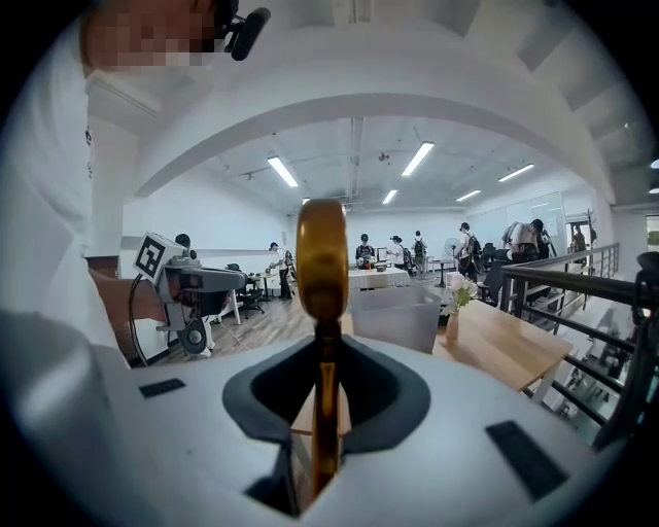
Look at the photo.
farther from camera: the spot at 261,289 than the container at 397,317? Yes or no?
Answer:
yes
